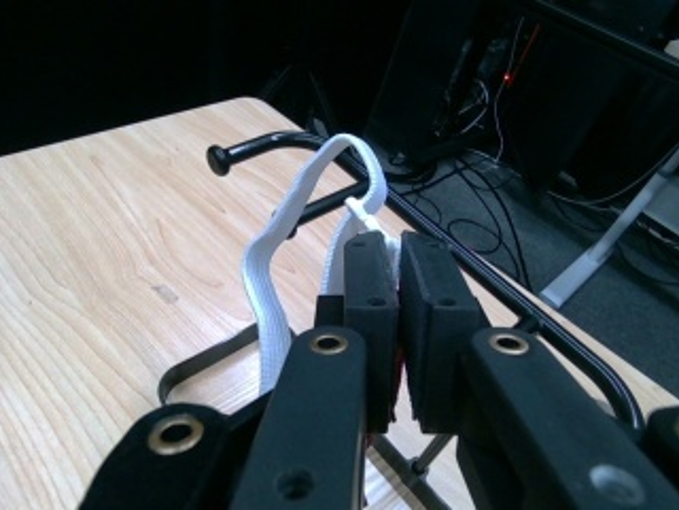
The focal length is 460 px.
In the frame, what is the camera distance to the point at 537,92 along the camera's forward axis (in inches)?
66.70

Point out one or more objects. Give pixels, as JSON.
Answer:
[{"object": "white strap", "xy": [262, 277]}]

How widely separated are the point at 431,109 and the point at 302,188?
59.37 inches

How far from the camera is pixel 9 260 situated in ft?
1.207

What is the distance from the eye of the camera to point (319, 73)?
155.9 cm

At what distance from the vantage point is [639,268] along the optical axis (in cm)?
164.3

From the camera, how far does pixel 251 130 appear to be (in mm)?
566

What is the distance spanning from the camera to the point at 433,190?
67.07 inches

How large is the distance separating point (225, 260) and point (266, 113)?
268 millimetres

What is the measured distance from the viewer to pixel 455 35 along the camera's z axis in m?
1.398

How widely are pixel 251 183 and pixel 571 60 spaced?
1.425 meters

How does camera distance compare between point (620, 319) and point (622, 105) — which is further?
point (622, 105)

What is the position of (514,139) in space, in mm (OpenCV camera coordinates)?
(698, -461, 1810)

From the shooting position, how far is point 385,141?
173.3 centimetres

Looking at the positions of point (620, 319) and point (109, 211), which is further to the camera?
point (620, 319)

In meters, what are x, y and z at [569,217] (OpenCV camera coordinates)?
(0.896, -0.145, 1.760)

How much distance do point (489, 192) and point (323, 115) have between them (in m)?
0.707

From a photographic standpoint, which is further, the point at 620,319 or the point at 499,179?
the point at 499,179
